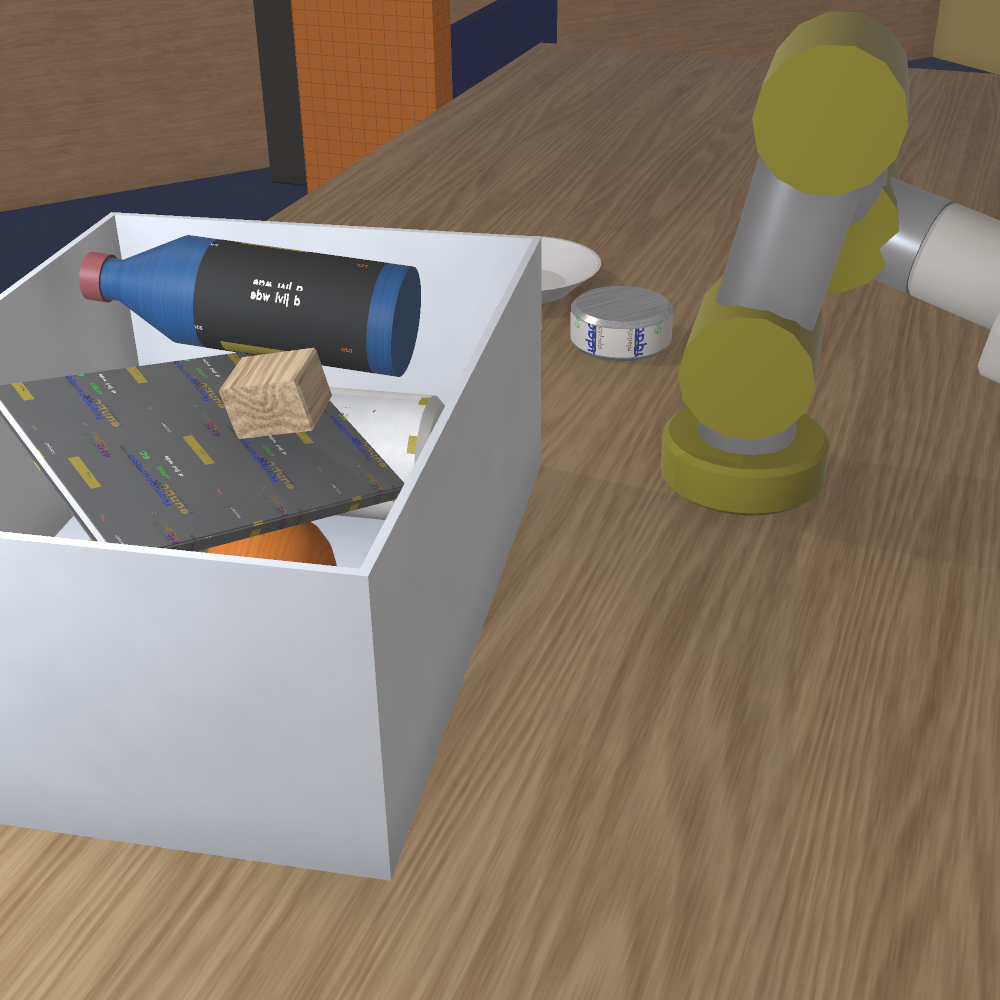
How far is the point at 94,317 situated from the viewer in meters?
0.914

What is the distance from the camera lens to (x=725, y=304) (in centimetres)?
86.9

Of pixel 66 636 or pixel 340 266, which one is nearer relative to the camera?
pixel 66 636

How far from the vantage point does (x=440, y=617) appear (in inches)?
26.95

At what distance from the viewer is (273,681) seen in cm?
58.3

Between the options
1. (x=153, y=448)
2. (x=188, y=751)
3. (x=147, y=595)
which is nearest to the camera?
(x=147, y=595)

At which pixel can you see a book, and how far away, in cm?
(185, 457), 74.2 cm

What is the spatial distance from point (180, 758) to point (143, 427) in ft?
0.685

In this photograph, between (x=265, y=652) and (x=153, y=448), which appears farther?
(x=153, y=448)

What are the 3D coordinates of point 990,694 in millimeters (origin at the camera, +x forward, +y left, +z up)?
(742, -268, -106)

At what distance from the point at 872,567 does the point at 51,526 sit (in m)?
0.526

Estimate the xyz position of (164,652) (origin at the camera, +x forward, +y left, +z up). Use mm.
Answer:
(587, 145, -66)

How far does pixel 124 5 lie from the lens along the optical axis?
325.4 cm

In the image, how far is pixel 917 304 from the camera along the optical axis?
121.0cm

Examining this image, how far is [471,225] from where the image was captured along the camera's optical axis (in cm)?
140.5

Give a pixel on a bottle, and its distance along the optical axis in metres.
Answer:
(267, 300), 0.802 metres

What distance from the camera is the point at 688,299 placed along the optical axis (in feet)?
4.026

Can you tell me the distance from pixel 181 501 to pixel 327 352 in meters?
0.146

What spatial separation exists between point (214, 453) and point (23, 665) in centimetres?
18.5
